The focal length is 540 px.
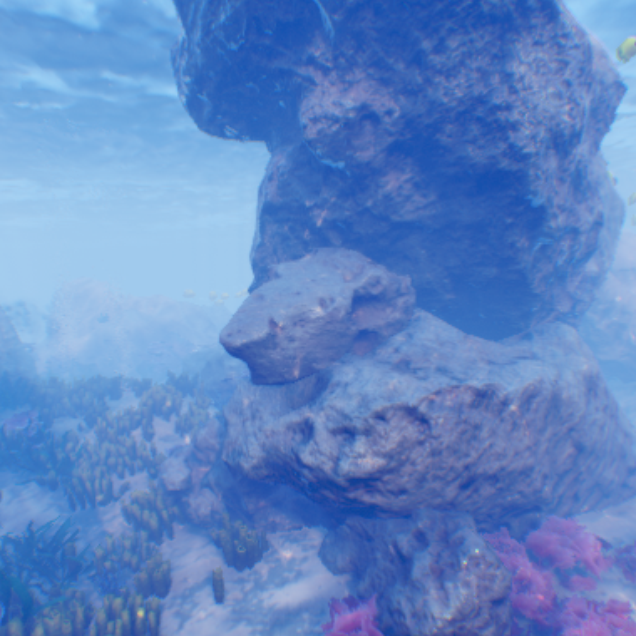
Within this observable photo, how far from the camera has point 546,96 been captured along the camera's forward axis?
351 inches

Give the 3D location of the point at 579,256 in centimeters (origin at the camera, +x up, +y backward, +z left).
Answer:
(128, -1168, -551)

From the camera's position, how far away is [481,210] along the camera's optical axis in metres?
10.2

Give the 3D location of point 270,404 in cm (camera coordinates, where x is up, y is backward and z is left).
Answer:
(-149, -915, 84)

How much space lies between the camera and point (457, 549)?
736cm

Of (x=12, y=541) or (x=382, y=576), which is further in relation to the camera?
(x=12, y=541)

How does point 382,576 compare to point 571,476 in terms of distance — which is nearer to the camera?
point 382,576

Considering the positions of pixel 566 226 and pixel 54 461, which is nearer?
pixel 566 226

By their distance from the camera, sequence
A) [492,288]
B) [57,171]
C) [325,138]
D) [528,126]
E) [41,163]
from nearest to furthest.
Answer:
[528,126]
[325,138]
[492,288]
[41,163]
[57,171]

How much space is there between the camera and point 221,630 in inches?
301

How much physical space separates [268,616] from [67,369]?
833 inches

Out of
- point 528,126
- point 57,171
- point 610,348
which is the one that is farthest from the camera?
point 57,171

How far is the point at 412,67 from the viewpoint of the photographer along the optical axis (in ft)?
30.3

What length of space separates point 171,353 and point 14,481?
13953 millimetres

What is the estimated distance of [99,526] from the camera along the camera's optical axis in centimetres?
1041

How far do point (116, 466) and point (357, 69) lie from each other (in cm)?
966

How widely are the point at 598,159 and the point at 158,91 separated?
635 inches

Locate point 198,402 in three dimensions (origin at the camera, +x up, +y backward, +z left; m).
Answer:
(-2.31, -14.41, 3.29)

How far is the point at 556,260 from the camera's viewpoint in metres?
11.0

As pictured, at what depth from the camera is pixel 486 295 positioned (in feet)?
38.4

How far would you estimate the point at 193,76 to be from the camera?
34.2 feet

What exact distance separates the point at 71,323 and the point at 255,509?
24.2 m

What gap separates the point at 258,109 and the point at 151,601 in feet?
30.1
